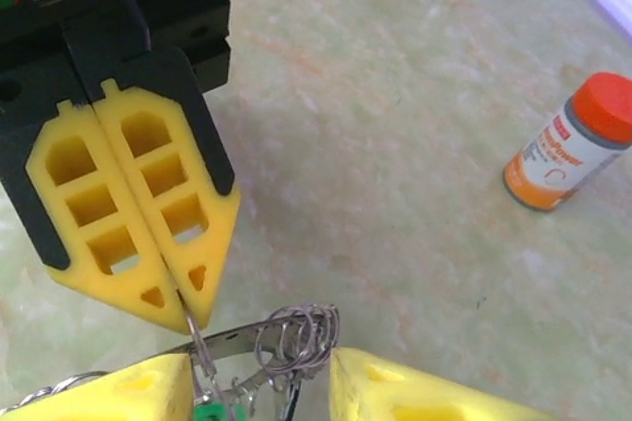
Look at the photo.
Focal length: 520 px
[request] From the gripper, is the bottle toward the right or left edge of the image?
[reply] right
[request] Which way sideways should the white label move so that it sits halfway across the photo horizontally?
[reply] left
